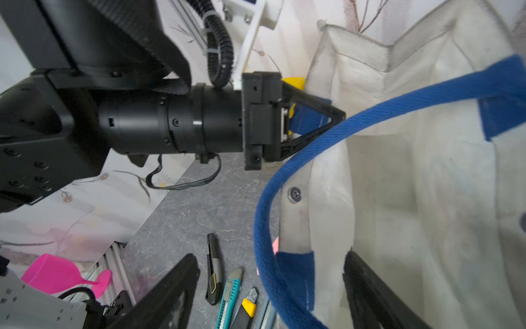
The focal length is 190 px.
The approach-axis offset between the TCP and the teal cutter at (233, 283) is 182 mm.
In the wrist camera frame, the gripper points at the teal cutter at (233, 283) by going down.
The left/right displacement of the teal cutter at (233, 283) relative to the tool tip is 74 mm left.
